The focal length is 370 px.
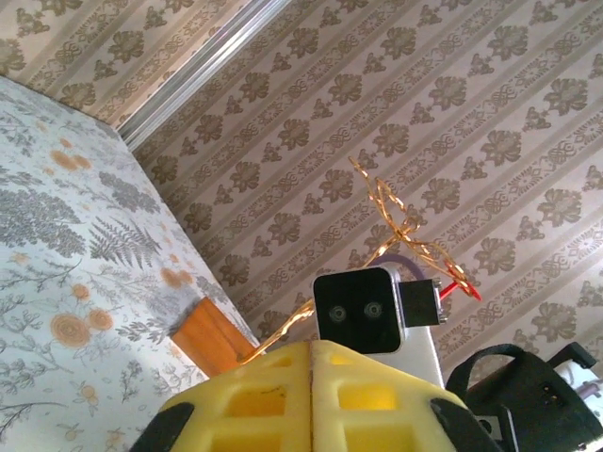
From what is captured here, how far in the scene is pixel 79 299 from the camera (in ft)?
1.295

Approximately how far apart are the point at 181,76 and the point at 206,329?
0.556m

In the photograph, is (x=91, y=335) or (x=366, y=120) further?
(x=366, y=120)

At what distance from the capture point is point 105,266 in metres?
0.466

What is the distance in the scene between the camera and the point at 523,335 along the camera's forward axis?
62.0 centimetres

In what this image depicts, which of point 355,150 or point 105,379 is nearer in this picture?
point 105,379

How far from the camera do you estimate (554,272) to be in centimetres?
61.7

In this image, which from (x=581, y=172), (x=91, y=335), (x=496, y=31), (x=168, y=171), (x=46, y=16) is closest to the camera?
(x=91, y=335)

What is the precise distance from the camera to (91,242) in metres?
0.475

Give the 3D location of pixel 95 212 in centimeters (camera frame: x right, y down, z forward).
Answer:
(-30.3, -2.1, 52.8)

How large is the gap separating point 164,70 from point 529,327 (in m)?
0.857

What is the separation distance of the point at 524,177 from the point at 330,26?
47.8cm

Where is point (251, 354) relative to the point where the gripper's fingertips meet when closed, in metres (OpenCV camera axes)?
(-0.083, 0.159, 0.458)

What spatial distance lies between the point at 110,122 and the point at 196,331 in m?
0.540

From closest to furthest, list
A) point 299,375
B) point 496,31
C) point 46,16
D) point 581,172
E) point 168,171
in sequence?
point 299,375
point 46,16
point 581,172
point 496,31
point 168,171

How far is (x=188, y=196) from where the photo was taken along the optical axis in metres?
0.798

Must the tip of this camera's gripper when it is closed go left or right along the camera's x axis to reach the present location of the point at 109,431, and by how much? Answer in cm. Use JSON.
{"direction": "left", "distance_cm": 17.5}

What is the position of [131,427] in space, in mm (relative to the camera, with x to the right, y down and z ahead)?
(-163, 190, 342)

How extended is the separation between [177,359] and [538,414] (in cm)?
39.4

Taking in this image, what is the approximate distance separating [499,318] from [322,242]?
13.39 inches

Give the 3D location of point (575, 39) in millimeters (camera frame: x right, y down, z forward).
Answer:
(476, -330, 640)

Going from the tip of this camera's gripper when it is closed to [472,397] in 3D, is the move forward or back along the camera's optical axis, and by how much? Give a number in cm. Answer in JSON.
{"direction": "forward", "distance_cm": 12.4}

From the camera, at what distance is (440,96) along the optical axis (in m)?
0.685

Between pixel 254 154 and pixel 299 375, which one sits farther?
pixel 254 154

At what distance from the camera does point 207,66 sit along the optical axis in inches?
31.16

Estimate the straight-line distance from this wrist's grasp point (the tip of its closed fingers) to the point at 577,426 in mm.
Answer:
184

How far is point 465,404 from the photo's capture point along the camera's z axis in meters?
0.216
